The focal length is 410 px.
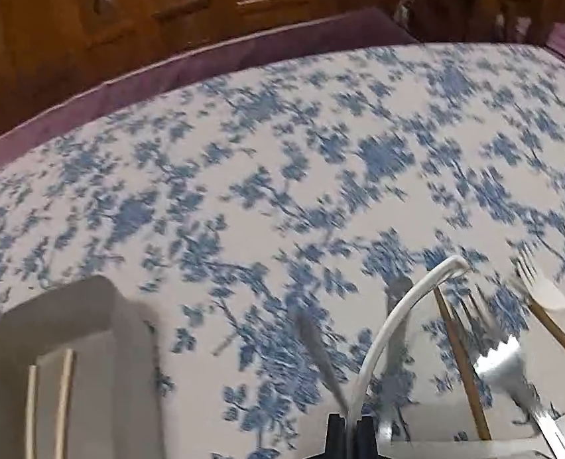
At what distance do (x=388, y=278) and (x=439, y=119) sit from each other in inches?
8.54

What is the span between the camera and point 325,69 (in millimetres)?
511

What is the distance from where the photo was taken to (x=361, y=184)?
0.33 meters

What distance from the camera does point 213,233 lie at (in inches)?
12.53

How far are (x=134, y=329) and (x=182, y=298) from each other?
0.179 ft

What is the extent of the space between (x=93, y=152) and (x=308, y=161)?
29.2cm

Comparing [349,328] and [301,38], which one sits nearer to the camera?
[349,328]

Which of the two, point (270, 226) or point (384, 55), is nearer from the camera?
point (270, 226)

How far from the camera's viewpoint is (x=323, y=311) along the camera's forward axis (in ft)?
0.81

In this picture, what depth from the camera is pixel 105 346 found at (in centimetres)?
25.7

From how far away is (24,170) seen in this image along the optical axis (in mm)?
521

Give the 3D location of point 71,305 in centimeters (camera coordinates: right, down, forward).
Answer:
(-14.2, 4.2, 24.4)

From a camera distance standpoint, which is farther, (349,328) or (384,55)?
(384,55)

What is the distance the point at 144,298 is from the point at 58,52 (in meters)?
1.14

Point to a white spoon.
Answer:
(378, 342)

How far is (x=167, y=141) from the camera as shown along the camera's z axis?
446 mm

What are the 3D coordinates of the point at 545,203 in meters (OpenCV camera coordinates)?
(0.207, -0.031, 0.281)

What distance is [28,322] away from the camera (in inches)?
9.56
